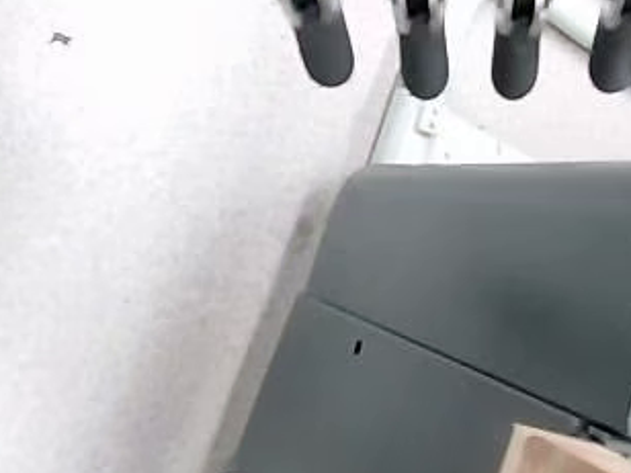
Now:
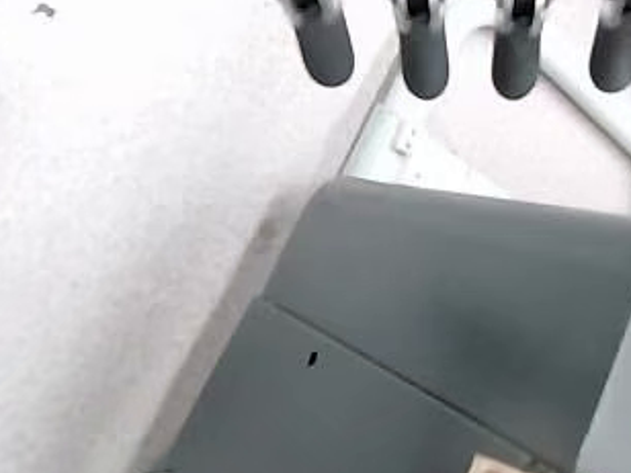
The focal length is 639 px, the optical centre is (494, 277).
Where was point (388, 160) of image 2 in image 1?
[414, 143]
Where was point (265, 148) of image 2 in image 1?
[290, 147]
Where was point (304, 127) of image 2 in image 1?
[326, 122]
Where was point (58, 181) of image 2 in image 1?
[97, 203]
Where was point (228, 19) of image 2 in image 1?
[237, 22]
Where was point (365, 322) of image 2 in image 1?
[404, 306]
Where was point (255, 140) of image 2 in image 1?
[279, 140]
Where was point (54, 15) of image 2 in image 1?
[70, 42]
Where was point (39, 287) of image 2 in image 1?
[94, 308]
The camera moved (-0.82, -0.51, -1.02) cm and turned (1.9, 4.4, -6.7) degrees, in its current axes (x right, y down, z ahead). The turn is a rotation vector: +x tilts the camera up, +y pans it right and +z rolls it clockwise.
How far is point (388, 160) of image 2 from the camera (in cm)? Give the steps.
In image 1: (414, 143)
Lens distortion: small
With the camera's turn undone = (414, 143) rotated by (-1.9, -4.4, 6.7) degrees = (380, 152)
Parallax in x = 380 - 388 = -8 px, too small to triangulate
Estimated depth ≈ 60.8 cm
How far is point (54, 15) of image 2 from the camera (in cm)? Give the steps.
In image 1: (70, 42)
Lens distortion: small
With the camera's turn undone = (70, 42) rotated by (-1.9, -4.4, 6.7) degrees = (33, 1)
Parallax in x = 33 - 54 = -21 px
Pixels from centre = 33 - 494 = -461 px
Depth = (focal length * move right - pixels from centre * move ahead) / parallax = (639 * (-0.82) - (-461) * (-1.02)) / (-21) = (-523.98 - 470.22) / (-21) = -994.2 / (-21) = 47.3 cm
